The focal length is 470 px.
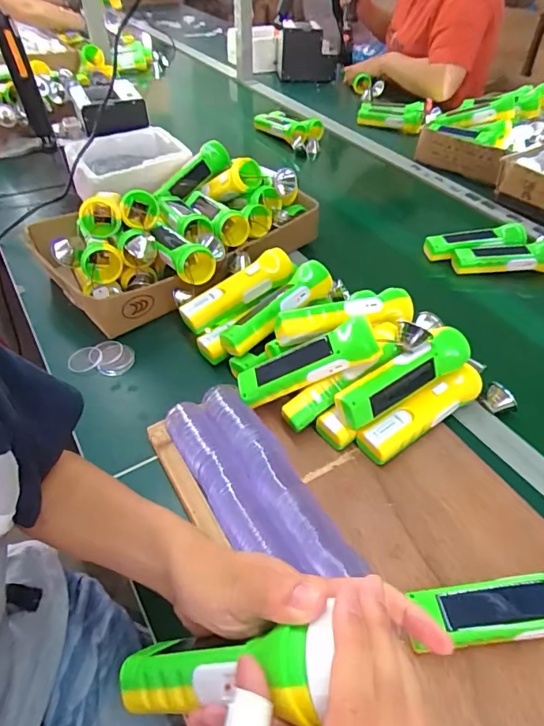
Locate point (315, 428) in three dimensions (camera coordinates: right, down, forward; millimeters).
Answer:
(49, 73, 523)

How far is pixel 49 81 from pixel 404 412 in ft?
3.547

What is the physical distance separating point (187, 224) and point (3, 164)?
0.592 m

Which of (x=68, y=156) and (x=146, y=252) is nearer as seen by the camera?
(x=146, y=252)

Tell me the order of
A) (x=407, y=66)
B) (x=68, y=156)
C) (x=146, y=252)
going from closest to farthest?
1. (x=146, y=252)
2. (x=68, y=156)
3. (x=407, y=66)

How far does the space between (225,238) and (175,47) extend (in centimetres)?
141.5

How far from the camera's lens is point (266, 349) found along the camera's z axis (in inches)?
22.09

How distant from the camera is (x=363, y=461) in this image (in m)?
0.510

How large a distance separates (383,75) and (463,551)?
1.383 m

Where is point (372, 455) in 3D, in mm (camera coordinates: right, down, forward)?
(107, 99, 498)

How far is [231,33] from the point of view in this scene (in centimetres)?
139.7

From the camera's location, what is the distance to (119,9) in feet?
6.018

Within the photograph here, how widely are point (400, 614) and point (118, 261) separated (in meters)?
0.550

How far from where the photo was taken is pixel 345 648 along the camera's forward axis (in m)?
0.193

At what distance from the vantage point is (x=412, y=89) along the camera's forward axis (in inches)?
53.95

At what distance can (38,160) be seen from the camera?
102.4cm

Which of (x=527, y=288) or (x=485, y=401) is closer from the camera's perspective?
(x=485, y=401)

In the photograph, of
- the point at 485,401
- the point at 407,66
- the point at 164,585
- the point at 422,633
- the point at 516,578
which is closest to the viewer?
the point at 422,633

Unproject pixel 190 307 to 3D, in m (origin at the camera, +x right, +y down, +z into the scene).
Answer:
(-0.104, -0.071, 0.593)

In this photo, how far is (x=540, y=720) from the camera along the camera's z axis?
0.353 metres

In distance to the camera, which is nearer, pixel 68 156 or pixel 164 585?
pixel 164 585

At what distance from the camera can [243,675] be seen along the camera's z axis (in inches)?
8.43

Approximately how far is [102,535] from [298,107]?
1286mm
